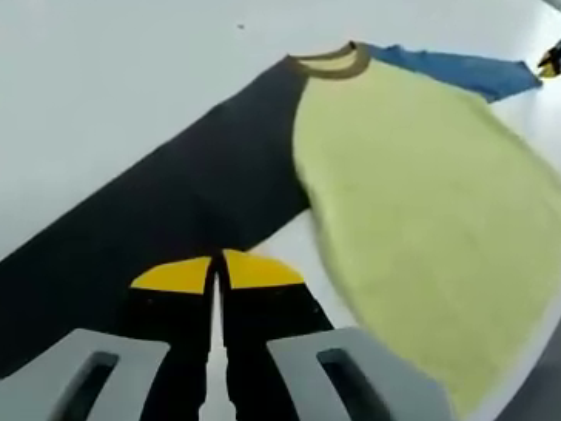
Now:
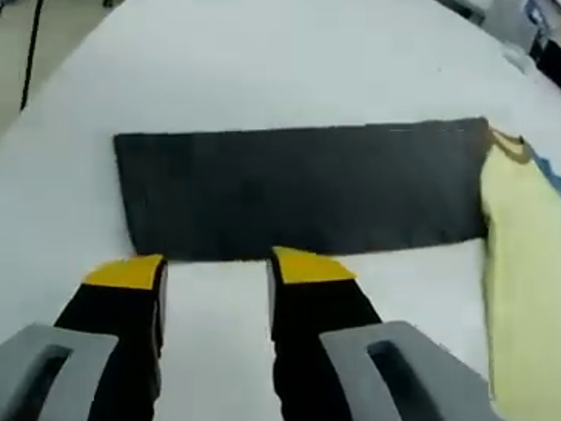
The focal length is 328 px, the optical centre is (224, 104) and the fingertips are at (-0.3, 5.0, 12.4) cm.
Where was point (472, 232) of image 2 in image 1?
[295, 208]
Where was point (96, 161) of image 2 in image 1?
out of view
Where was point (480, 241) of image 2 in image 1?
[307, 213]
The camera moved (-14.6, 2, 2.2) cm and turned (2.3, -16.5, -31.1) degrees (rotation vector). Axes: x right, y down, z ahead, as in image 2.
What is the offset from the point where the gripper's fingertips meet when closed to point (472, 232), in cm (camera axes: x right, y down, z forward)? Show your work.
Same point in image 1: (295, 208)
Lens distortion: too large to triangulate
Depth by eye ≈ 21.1 cm
Right of the camera ≈ 21.9 cm
Down from the camera ≈ 11.3 cm
Offset = (right, down, depth) - fingertips = (21.9, 11.3, 21.1) - (-0.3, 5.0, 12.4) = (22.2, 6.3, 8.7) cm
Would closing now pinch that exact spot? no
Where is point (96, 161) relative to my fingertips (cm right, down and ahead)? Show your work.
Same point in image 1: out of view, so can't triangulate
Depth by eye ≈ 19.4 cm
Right of the camera ≈ -8.1 cm
Down from the camera ≈ 3.6 cm
Offset = (right, down, depth) - fingertips = (-8.1, 3.6, 19.4) - (-0.3, 5.0, 12.4) = (-7.8, -1.4, 7.0) cm
Would closing now pinch that exact spot? no
